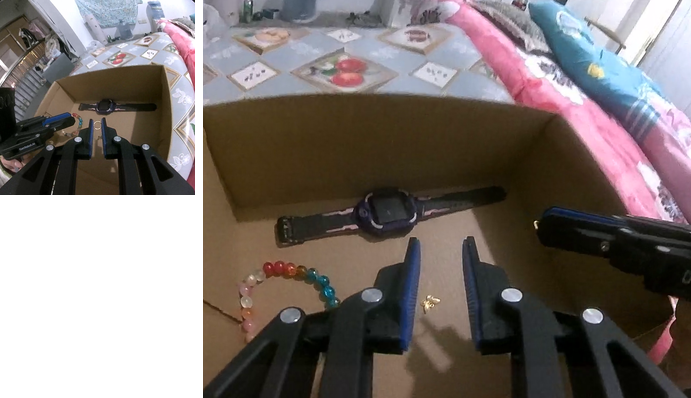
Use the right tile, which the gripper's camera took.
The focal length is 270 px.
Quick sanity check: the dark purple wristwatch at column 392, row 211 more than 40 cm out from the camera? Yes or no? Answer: no
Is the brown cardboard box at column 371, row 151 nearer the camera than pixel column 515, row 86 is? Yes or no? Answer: yes
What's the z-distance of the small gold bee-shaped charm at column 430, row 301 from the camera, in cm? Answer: 20.6 cm
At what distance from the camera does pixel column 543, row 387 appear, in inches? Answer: 1.8 in
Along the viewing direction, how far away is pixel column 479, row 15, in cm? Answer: 61.6 cm
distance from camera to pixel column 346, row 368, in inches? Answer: 2.0 in
